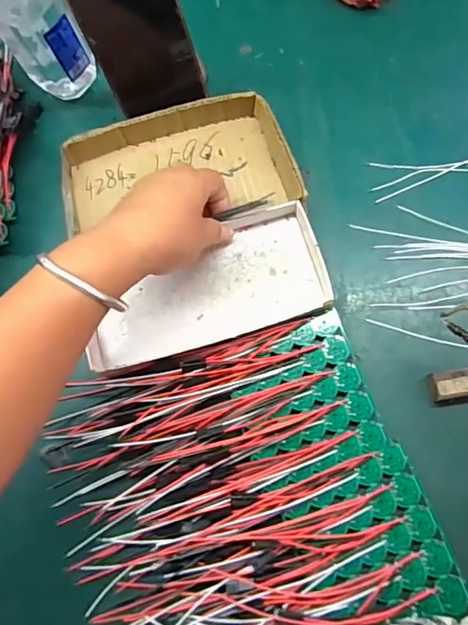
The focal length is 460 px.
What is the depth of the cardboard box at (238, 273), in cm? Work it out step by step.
Opposite edges: (69, 235), (300, 172)
Real size ~ 19.9 cm
Size in the image = sqrt((300 - 69)**2 + (235 - 172)**2) = 239 px
Distance from the camera = focal length * real size / size in the image = 460 * 19.9 / 239 = 38.3 cm
